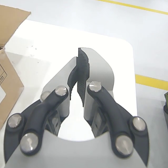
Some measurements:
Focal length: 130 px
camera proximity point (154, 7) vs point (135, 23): point (135, 23)
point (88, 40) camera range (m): 0.50
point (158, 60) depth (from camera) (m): 1.33
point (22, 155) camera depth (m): 0.06
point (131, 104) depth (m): 0.38
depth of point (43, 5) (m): 1.65
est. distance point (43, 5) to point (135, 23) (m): 1.36
